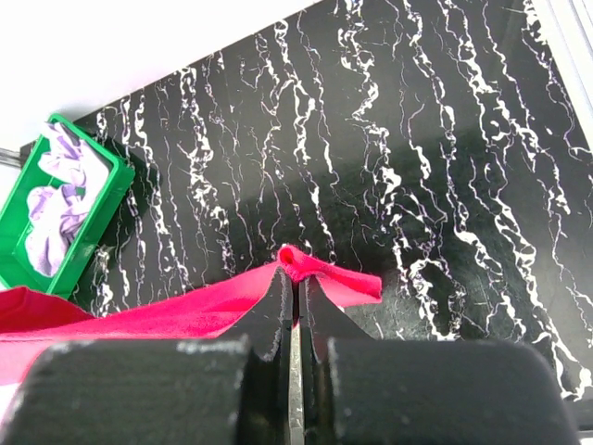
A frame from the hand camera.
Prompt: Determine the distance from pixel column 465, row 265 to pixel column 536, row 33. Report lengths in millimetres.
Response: 349

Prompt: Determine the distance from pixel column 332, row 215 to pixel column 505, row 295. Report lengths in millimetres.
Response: 274

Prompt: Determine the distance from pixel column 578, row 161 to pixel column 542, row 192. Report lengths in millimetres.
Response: 59

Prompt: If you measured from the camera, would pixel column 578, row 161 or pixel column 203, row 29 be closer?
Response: pixel column 578, row 161

